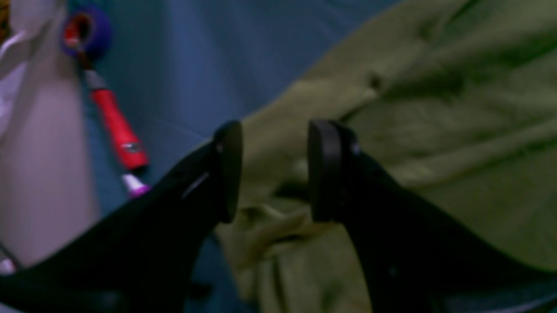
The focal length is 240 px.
Q: As seen in the photo, which lies farther from the camera: the spot at pixel column 221, row 57 or the spot at pixel column 491, row 86?
A: Of the spot at pixel column 221, row 57 and the spot at pixel column 491, row 86, the more remote from the camera is the spot at pixel column 221, row 57.
Q: How far does the spot at pixel column 133, row 99 lie from the point of view of this shot? (Unit: mm) A rough figure will do.
A: Seen from the camera, the spot at pixel column 133, row 99 lies at a depth of 214mm.
Q: For this image, determine the depth of the spot at pixel column 287, row 31. (Unit: mm) A rough figure will do.
A: The estimated depth of the spot at pixel column 287, row 31 from the camera is 186mm.
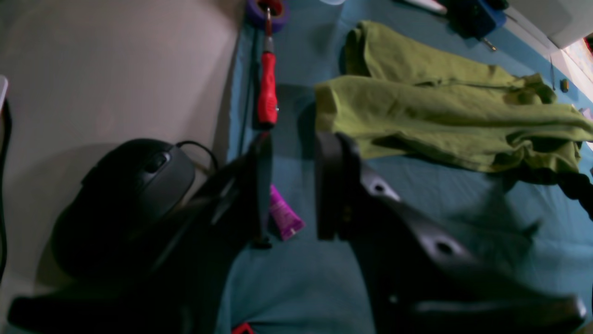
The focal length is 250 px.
Q: As seen in the photo, which lies farther from the camera: the spot at pixel column 86, row 106 or the spot at pixel column 419, row 202?
A: Of the spot at pixel column 86, row 106 and the spot at pixel column 419, row 202, the more remote from the camera is the spot at pixel column 419, row 202.
Q: How far does the spot at pixel column 233, row 304 lie from the point of view of this shot? (Unit: mm) A rough figure will do.
A: Seen from the camera, the spot at pixel column 233, row 304 lies at a depth of 208mm.
Q: For this image, determine the depth of the spot at pixel column 543, row 131. (Unit: mm) A rough figure will do.
A: The estimated depth of the spot at pixel column 543, row 131 from the camera is 403mm.
